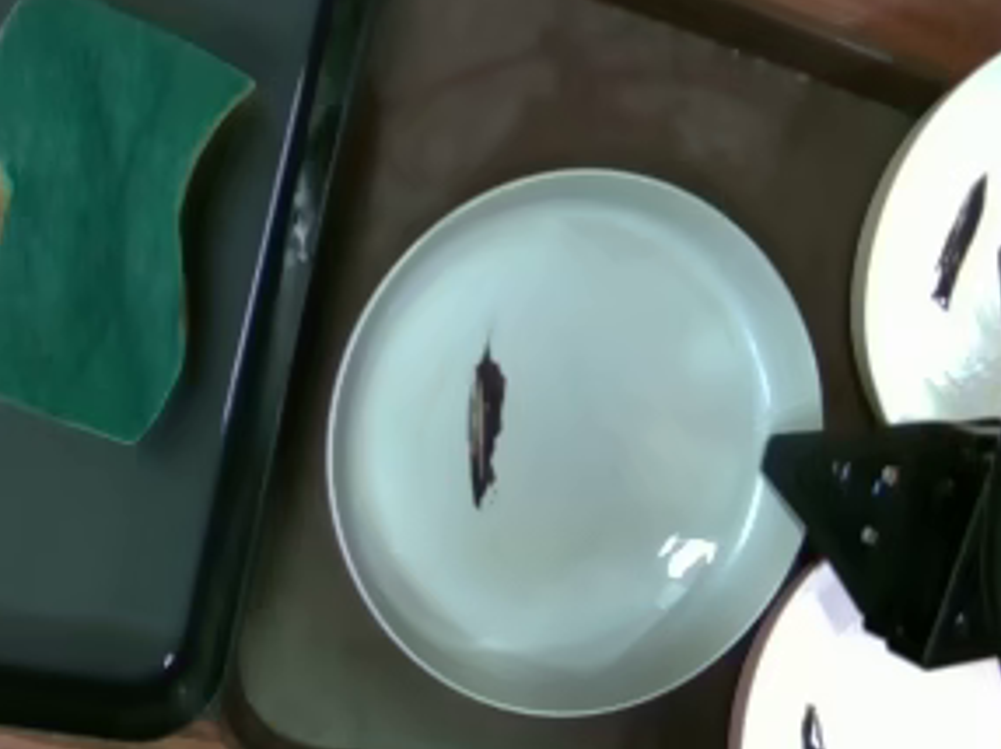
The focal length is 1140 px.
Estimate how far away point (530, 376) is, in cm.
39.3
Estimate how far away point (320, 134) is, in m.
0.351
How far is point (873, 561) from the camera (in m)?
0.351
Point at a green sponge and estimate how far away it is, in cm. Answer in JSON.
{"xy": [103, 99], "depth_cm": 31.8}
